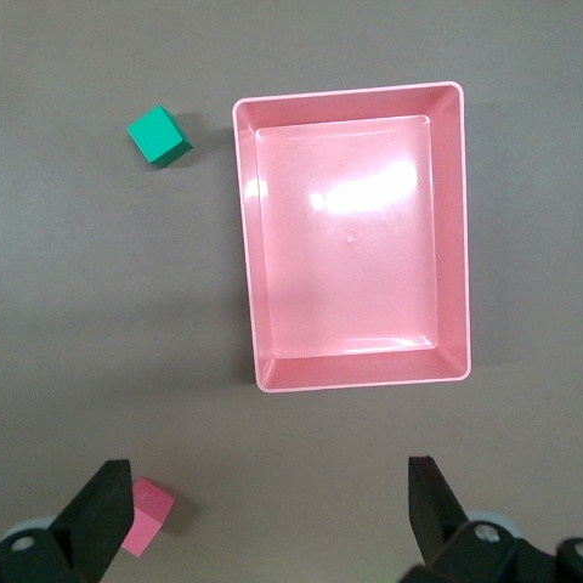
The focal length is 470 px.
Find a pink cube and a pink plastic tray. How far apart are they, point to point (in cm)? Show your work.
Pink cube: pixel (154, 503), depth ≈ 63.5 cm
Pink plastic tray: pixel (354, 175), depth ≈ 59.1 cm
Offset across the image ≈ 50.9 cm
Depth offset = 63.5 − 59.1 = 4.4 cm
Distance = √(offset across the image² + depth offset²) = √(50.9² + 4.4²) = 51.1 cm
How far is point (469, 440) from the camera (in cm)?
63.9
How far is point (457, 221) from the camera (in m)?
0.52
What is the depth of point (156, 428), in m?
0.65
